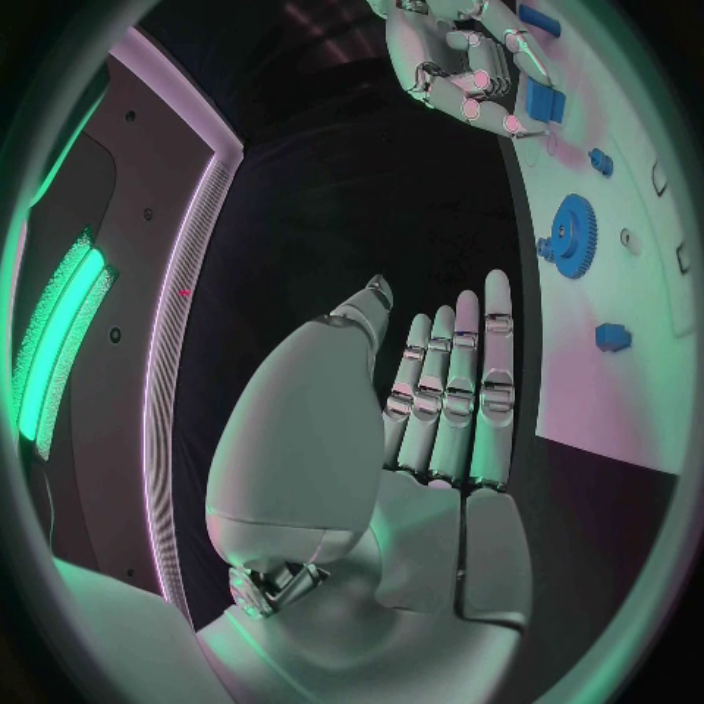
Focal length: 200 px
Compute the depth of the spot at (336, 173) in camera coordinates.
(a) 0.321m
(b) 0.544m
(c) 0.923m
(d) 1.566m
c
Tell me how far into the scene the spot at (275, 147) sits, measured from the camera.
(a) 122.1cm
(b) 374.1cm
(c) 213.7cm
a
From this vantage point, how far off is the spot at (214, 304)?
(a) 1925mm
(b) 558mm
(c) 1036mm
c
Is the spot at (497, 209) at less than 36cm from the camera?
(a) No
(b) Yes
a
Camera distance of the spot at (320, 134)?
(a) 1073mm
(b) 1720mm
a
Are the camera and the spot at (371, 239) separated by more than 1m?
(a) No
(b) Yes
a
